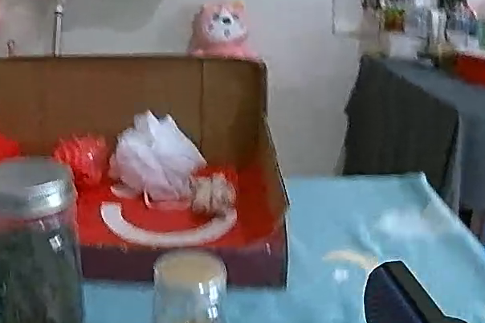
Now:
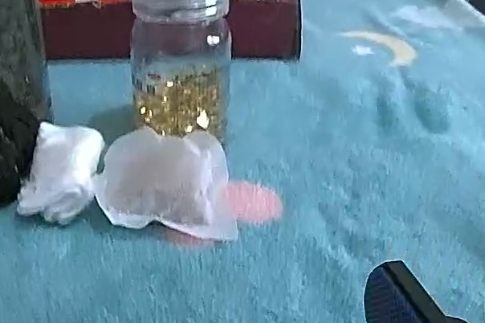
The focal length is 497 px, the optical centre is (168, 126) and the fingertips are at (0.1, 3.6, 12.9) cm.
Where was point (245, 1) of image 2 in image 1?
[242, 251]
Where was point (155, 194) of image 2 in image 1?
out of view
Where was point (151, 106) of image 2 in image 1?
out of view
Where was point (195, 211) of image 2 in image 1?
out of view
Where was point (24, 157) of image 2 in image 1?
out of view
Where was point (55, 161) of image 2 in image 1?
out of view
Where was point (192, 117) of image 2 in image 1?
out of view
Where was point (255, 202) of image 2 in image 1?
out of view
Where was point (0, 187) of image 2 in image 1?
out of view
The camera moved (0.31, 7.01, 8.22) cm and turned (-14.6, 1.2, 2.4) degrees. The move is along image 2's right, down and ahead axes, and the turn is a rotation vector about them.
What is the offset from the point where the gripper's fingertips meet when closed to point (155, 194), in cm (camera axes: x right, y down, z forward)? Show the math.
Match in image 1: out of view, so can't triangulate
Depth by eye ~ 18.1 cm
Right of the camera = (x - centre x) * depth / focal length = (155 - 168) * 18.1 / 497 = -0.5 cm
Down from the camera = (y - centre y) * depth / focal length = (194 - 126) * 18.1 / 497 = 2.5 cm
From the fingertips = (right, down, depth) - fingertips = (-0.5, 2.5, 18.1) - (0.1, 3.6, 12.9) = (-0.6, -1.1, 5.2) cm
Between the fingers? no
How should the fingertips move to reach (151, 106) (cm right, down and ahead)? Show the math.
Match in image 1: out of view, so can't triangulate
Depth by eye ~ 21.2 cm
Right of the camera = (x - centre x) * depth / focal length = (151 - 168) * 21.2 / 497 = -0.7 cm
Down from the camera = (y - centre y) * depth / focal length = (106 - 126) * 21.2 / 497 = -0.9 cm
From the fingertips = (right, down, depth) - fingertips = (-0.7, -0.9, 21.2) - (0.1, 3.6, 12.9) = (-0.8, -4.5, 8.3) cm
Between the fingers? no
